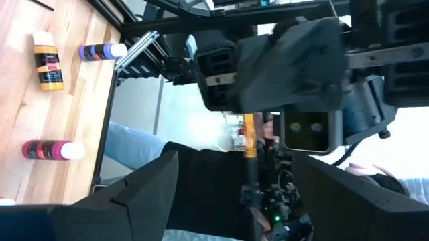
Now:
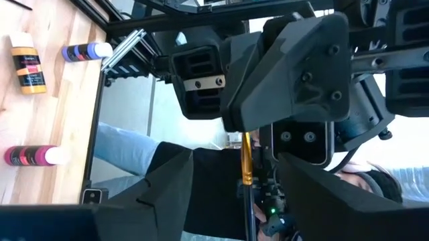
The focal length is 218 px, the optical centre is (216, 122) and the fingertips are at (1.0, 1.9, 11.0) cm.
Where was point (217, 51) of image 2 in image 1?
[234, 52]
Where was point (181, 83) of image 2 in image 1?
[204, 79]
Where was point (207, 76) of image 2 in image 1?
[225, 73]
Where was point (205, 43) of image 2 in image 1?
[224, 45]
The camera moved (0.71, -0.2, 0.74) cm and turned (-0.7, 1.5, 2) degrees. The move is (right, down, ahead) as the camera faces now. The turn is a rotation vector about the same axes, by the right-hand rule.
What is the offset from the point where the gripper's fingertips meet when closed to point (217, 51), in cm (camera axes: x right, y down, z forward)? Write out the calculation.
In image 1: (234, 52)
Lens distortion: small
Corrected for the turn = (234, 52) rotated by (0.7, -1.5, -2) degrees = (226, 49)
Shift in x = 226 - 217 = 9 px, too small to triangulate
Depth ~ 17.1 cm
Right of the camera = (x - centre x) * depth / focal length = (217 - 216) * 17.1 / 218 = 0.1 cm
Down from the camera = (y - centre y) * depth / focal length = (51 - 122) * 17.1 / 218 = -5.6 cm
Offset = (right, down, depth) - fingertips = (0.1, -5.6, 17.1) - (1.0, 1.9, 11.0) = (-0.9, -7.5, 6.1) cm
Is that point where the fingertips would close? no
